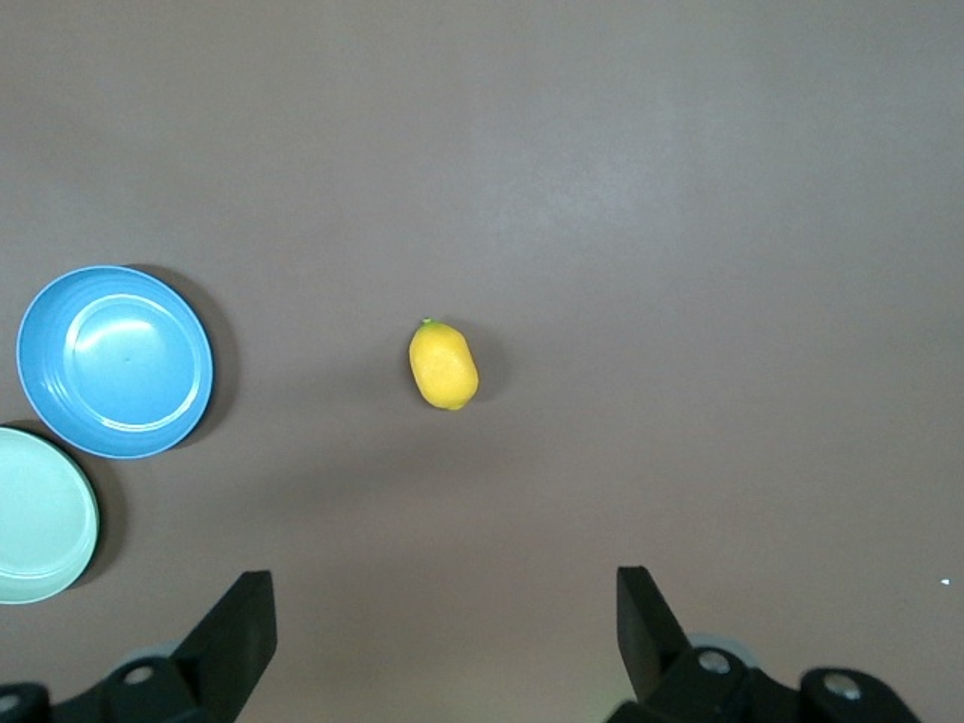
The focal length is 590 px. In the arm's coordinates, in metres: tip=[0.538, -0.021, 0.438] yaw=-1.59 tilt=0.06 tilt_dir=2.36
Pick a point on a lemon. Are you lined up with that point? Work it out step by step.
Lemon: pixel (443, 368)
Where the gripper would land: (487, 355)
Offset right in the image ≈ -0.039 m
Offset up in the image ≈ -0.004 m
Image right, in the arm's axes = (cos(yaw), sin(yaw)) = (cos(-1.59), sin(-1.59)) = (-0.019, -1.000)
Image up, in the arm's axes = (-sin(yaw), cos(yaw)) = (1.000, -0.019)
Move = offset right · image right + offset up · image up = -0.039 · (-0.019, -1.000) + (-0.004) · (1.000, -0.019) = (-0.003, 0.039) m
Goal = tip + move = (0.538, -0.021) + (-0.003, 0.039) = (0.535, 0.018) m
Distance to move = √((-0.003)² + 0.039²) = 0.039 m
Lined up (within 0.02 m)? 0.039 ≥ 0.02, so no
